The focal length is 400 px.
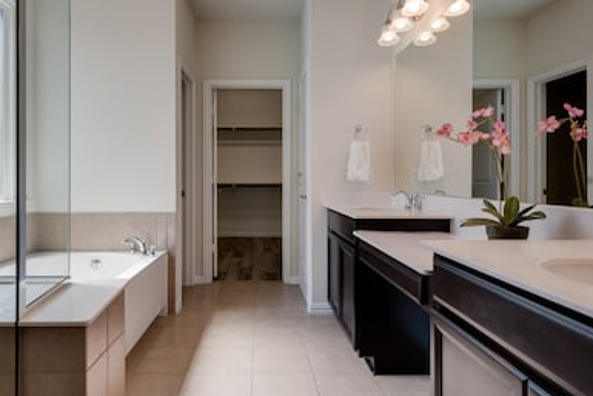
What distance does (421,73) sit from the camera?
111 inches

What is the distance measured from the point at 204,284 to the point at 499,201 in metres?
2.96

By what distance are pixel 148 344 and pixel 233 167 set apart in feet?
9.40

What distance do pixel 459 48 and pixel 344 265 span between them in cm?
148

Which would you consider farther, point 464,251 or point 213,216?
point 213,216

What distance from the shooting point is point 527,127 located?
5.80 feet

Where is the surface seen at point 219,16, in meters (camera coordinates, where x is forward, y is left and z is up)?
(3.96, 0.79, 1.86)

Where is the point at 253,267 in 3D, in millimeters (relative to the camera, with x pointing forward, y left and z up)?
(4726, 525, -797)

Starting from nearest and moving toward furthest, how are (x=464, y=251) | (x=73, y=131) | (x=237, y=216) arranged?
(x=464, y=251) → (x=73, y=131) → (x=237, y=216)

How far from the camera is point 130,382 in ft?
7.16

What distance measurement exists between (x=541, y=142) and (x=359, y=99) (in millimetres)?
1826

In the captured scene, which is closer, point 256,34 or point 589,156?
point 589,156

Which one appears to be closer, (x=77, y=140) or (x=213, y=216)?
(x=77, y=140)

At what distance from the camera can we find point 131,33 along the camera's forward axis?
306cm

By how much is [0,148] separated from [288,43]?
10.3ft

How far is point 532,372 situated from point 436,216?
1.69 metres

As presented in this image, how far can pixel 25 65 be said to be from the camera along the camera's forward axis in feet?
4.75

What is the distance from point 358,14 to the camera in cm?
332

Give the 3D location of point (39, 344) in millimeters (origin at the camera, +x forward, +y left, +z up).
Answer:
(1253, 834, -471)

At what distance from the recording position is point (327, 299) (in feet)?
11.1

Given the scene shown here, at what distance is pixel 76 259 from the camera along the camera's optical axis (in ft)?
9.63

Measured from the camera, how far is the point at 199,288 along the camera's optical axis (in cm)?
394

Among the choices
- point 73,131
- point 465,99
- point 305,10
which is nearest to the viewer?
point 465,99
